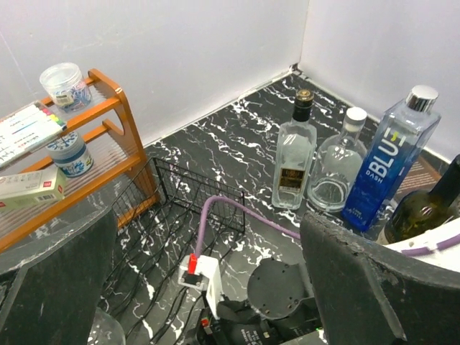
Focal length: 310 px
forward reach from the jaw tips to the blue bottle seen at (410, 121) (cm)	25.3
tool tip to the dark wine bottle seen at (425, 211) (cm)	40.0
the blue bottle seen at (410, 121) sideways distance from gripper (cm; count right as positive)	28.2
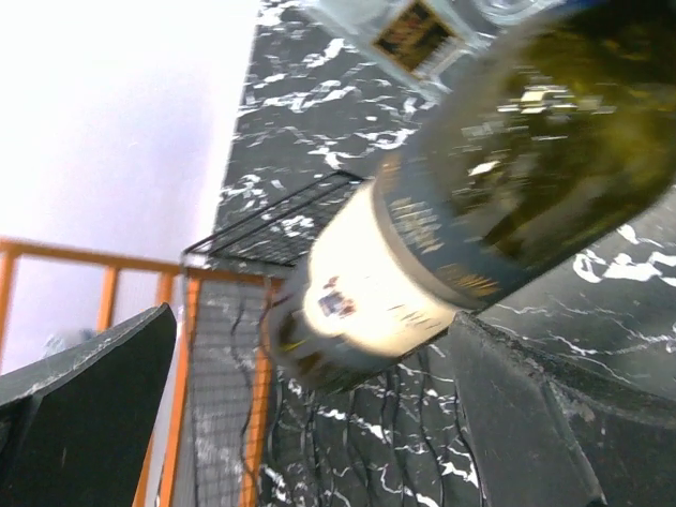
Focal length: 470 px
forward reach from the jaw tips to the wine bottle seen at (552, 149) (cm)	2.9
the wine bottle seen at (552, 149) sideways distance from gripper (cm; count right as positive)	7.1
